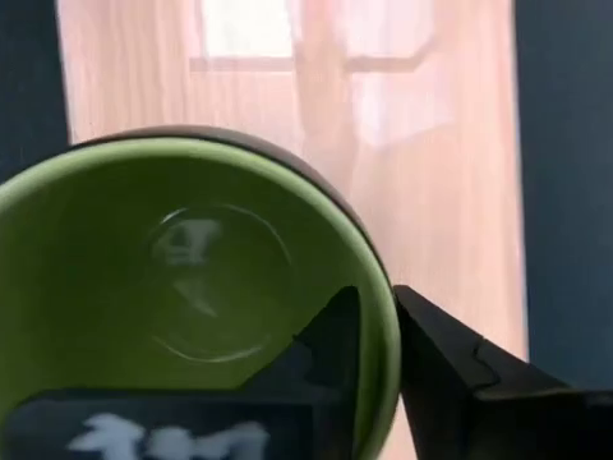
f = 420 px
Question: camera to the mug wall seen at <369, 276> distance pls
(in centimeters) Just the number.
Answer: 7.7

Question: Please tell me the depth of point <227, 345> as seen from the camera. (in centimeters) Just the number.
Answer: 14.4

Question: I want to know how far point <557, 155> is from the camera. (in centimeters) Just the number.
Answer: 23.0

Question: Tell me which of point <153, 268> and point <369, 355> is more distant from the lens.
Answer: point <153, 268>

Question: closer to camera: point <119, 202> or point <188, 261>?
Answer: point <119, 202>

